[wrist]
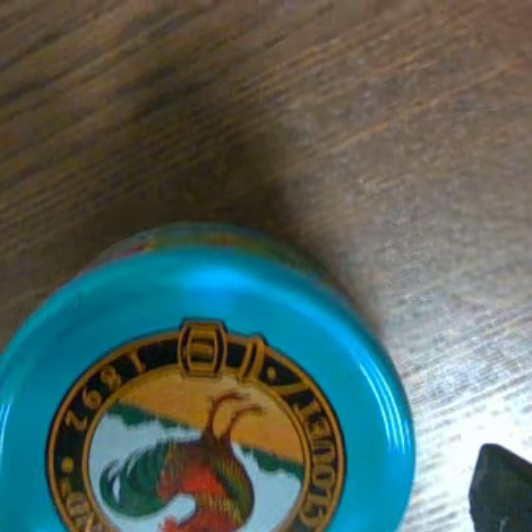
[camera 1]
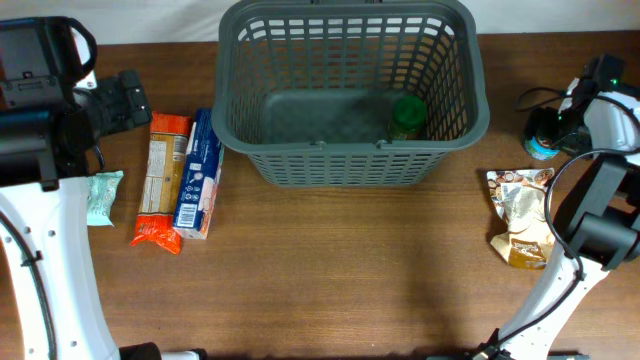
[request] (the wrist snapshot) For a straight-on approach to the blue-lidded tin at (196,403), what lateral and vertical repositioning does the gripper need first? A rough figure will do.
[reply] 1 centimetre left; 2 centimetres up
